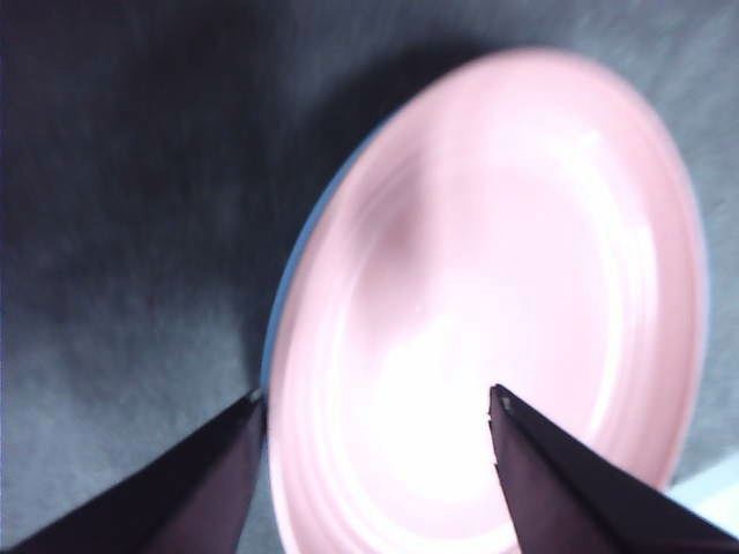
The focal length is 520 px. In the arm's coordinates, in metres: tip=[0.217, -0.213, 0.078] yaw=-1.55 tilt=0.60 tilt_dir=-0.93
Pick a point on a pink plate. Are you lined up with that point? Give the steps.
Pink plate: pixel (506, 239)
Spot straight below the gripper: (322, 376)
Offset right in the image ≈ 0.075 m
Offset up in the image ≈ 0.041 m
Image right, in the arm's axes = (cos(yaw), sin(yaw)) = (cos(-1.55), sin(-1.55)) = (0.021, -1.000)
Image up, in the arm's axes = (-sin(yaw), cos(yaw)) = (1.000, 0.021)
Move = offset right * image right + offset up * image up = 0.075 * (0.021, -1.000) + 0.041 * (1.000, 0.021) = (0.043, -0.074) m
New position = tip + move = (0.217, -0.213) + (0.043, -0.074) = (0.260, -0.287) m
Distance to move = sqrt(0.043^2 + (-0.074)^2) = 0.086 m
Lined up (within 0.02 m)? 0.086 >= 0.02, so no
